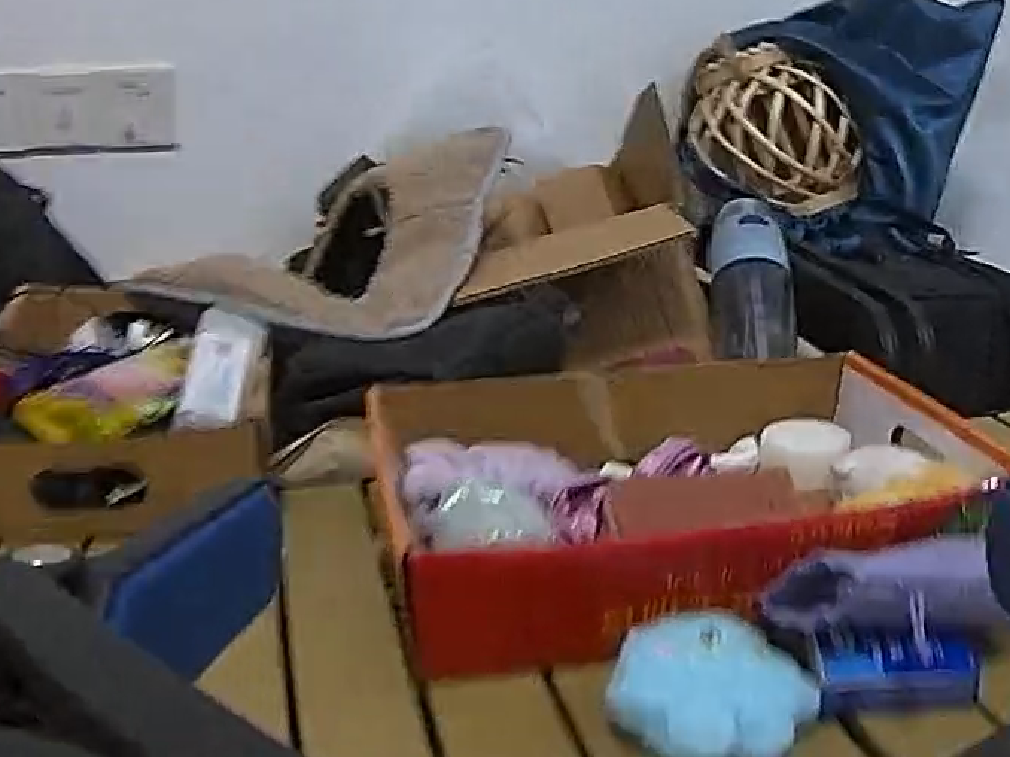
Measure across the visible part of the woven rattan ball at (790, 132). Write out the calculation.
Actual size: about 20.4 cm
Edges: (693, 84), (859, 167)
Size in pixels = sqrt((859 - 693)^2 + (167 - 84)^2) = 186 px
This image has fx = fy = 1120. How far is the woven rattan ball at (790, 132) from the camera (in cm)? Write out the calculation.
Distance from the camera = focal length * actual size / size in pixels = 1120 * 20.4 / 186 = 122.8 cm
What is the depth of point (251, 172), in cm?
117.0
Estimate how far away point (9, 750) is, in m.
0.058
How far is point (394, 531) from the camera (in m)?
0.482
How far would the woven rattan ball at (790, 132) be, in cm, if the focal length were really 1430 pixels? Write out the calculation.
Distance from the camera = focal length * actual size / size in pixels = 1430 * 20.4 / 186 = 156.8 cm
